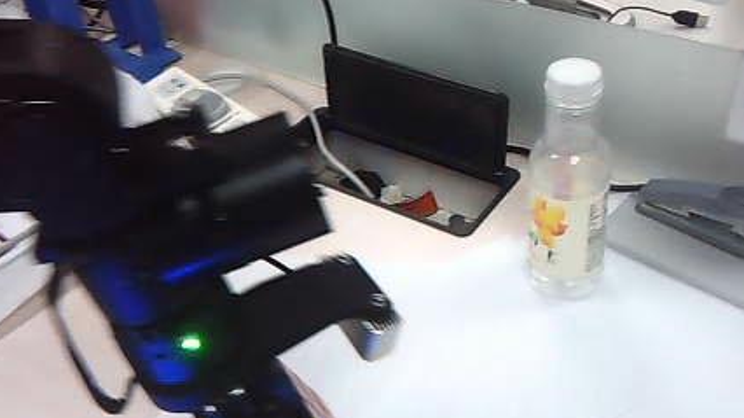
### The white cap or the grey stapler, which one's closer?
white cap

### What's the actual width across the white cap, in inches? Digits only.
1.6

